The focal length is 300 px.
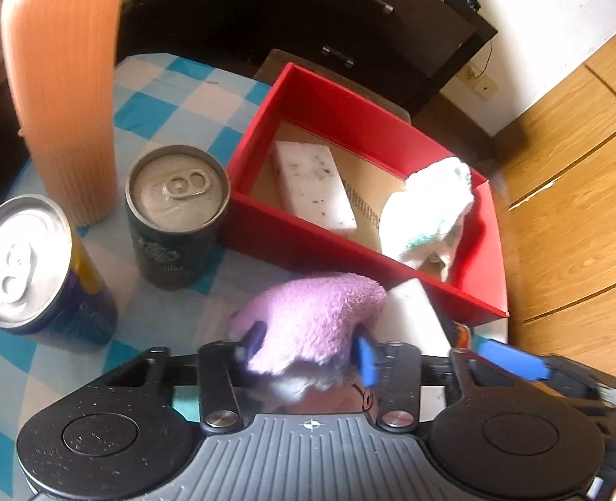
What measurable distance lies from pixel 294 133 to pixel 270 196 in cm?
9.2

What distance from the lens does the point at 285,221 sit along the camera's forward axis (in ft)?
0.59

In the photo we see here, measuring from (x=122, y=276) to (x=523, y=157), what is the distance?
44.90 inches

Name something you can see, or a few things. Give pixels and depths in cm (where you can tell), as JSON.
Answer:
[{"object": "speckled sponge", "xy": [314, 187], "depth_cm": 25.8}, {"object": "white sponge", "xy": [412, 307], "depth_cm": 18.5}, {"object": "checked bench", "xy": [160, 111], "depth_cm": 24.6}, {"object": "purple cloth", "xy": [316, 311]}, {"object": "orange ribbed cylinder", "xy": [64, 103]}, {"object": "red box", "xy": [312, 247], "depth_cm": 20.1}]

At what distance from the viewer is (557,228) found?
0.60m

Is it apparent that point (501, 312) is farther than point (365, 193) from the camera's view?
No

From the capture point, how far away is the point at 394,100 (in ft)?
2.31

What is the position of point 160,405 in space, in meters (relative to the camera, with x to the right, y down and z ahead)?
(-0.037, 0.038, 0.060)

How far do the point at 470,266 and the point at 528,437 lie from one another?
301 mm

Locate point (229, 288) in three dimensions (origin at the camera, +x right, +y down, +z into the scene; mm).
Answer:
(-58, 27, 214)

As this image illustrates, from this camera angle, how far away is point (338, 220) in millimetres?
254

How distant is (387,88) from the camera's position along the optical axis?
676 mm

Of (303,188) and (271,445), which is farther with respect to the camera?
(303,188)

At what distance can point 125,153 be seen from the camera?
0.21 metres

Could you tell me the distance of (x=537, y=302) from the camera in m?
0.59

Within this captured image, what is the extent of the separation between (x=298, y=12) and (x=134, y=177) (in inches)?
27.35

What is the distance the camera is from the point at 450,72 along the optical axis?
1.884 feet
